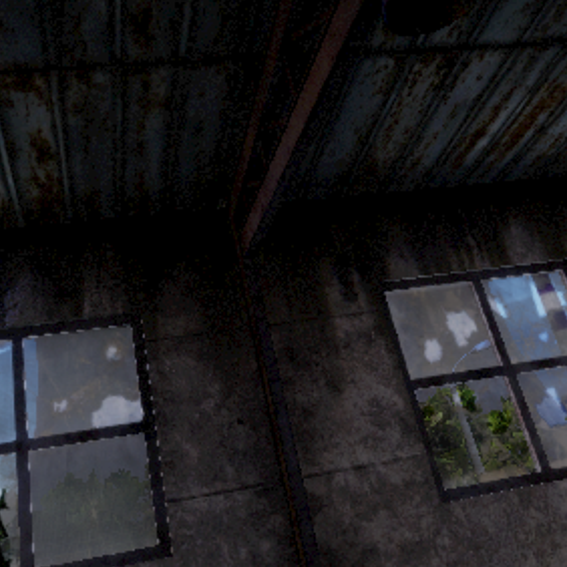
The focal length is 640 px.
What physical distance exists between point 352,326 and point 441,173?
2.00 meters

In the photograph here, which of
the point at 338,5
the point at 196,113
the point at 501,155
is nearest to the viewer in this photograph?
the point at 338,5

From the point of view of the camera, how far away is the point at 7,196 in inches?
219

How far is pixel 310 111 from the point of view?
13.3 ft

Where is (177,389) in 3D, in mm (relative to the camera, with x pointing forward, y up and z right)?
(5900, -934, -985)

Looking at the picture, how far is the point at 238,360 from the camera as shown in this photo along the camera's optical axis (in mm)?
6132

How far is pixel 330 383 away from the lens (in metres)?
6.28

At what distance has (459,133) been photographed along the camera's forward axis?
6.51m

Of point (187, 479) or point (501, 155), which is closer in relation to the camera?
point (187, 479)

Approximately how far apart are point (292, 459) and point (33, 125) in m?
3.51

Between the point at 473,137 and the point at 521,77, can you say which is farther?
the point at 473,137

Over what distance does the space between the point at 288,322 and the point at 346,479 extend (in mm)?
1479

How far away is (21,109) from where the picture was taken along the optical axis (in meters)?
4.64

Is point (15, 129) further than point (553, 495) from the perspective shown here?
No

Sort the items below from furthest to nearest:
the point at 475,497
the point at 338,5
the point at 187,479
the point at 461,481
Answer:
the point at 461,481 > the point at 475,497 > the point at 187,479 > the point at 338,5

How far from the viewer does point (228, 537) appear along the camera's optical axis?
559 centimetres

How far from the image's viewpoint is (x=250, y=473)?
5.81 meters

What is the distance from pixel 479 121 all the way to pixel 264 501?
4.06 meters

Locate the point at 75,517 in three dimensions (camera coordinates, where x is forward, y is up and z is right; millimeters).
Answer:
(21620, -7687, -7010)

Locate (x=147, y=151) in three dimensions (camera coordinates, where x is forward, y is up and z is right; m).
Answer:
(5.50, 1.18, -1.21)

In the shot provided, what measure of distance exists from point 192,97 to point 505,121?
3.27 meters

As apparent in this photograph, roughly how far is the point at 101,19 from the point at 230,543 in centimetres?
426

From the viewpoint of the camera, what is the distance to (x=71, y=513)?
72.3 ft
